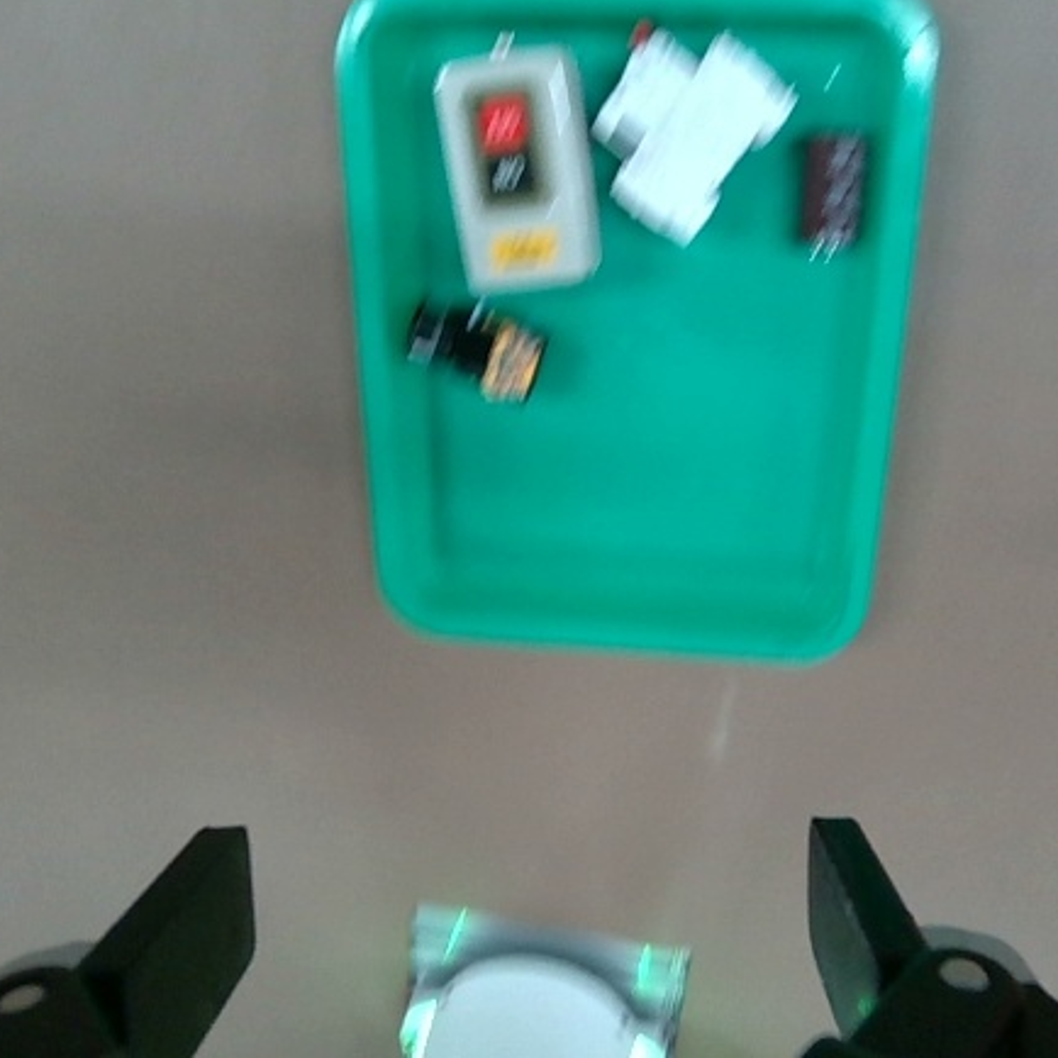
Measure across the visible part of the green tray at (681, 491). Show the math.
Physical size ≈ 26.1 cm
Edges: (357, 309), (905, 318)
Apparent size = √((905 - 357)² + (318 - 309)²) = 548 px
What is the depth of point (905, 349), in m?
0.463
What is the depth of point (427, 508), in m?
0.525
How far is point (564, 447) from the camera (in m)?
0.507
